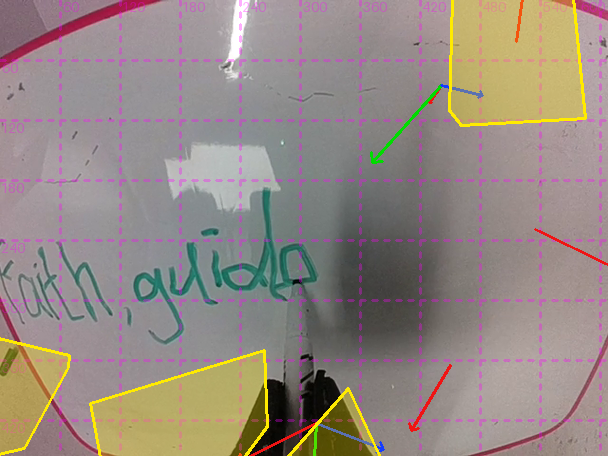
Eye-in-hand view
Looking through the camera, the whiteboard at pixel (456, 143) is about 0.115 m away.
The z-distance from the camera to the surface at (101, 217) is 0.131 m.
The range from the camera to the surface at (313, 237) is 0.130 m.
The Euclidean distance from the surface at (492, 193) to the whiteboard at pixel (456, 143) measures 0.028 m.
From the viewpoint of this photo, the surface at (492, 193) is 0.121 m away.
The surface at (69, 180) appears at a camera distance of 0.126 m.
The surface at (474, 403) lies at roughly 0.162 m from the camera.
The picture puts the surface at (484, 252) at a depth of 0.129 m.
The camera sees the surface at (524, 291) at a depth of 0.135 m.
